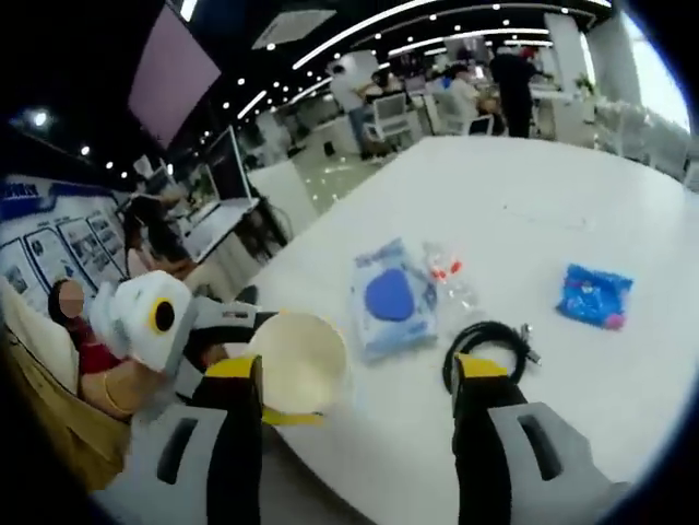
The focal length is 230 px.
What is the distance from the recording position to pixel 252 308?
0.190m

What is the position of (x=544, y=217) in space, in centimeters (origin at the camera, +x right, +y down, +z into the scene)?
(39.5, -8.4, 35.9)

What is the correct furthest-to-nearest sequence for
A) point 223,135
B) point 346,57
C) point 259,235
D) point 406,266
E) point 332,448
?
point 346,57 > point 259,235 > point 223,135 > point 406,266 > point 332,448

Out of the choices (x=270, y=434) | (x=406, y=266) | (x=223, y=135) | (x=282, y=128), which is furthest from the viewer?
(x=282, y=128)

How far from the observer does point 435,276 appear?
1.032 ft

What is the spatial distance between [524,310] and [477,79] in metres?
2.988

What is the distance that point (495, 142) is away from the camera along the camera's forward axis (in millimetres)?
731

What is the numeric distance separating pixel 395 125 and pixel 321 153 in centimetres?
297.9

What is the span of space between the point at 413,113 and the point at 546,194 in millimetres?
3295

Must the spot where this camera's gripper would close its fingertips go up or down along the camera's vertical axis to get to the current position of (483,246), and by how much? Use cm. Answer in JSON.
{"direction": "up", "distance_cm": 7.5}

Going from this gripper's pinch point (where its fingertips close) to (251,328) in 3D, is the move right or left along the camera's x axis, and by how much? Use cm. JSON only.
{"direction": "left", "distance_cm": 9.8}

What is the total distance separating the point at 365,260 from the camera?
0.447 metres

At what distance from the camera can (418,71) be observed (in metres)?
2.434

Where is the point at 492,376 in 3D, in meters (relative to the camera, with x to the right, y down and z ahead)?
(0.059, 0.051, 0.077)

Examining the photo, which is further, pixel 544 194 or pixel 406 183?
pixel 406 183

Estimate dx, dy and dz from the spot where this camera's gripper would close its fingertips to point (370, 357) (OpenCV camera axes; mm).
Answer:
(11, 85, 177)

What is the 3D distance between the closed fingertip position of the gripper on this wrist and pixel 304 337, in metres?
0.049

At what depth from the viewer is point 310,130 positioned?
499.3 centimetres

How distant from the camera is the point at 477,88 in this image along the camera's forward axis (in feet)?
5.682

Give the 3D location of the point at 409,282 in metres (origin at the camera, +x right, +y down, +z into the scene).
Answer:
(0.089, 0.042, 0.376)

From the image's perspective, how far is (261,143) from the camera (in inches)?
188.14

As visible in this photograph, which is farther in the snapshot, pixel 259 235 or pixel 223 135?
pixel 259 235

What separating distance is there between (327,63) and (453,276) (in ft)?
19.137

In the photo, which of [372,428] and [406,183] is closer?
[372,428]

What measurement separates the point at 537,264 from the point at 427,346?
9.14 inches

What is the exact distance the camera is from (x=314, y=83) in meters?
4.297
